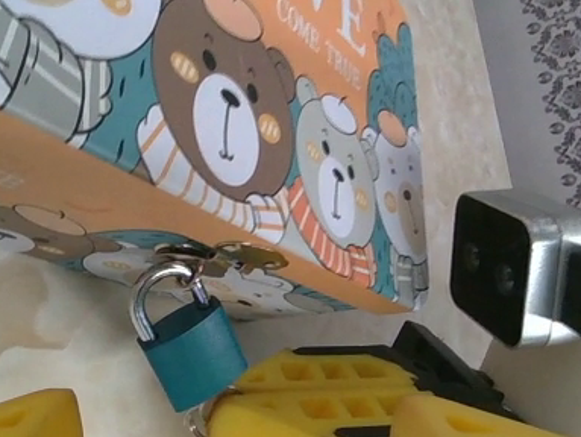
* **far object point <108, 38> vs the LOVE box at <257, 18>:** The LOVE box at <257, 18>.
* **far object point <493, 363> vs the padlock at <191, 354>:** Point <493, 363>.
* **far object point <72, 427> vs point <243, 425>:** Point <243, 425>.
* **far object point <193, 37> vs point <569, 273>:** Point <569, 273>.
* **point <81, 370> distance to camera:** 17 cm.
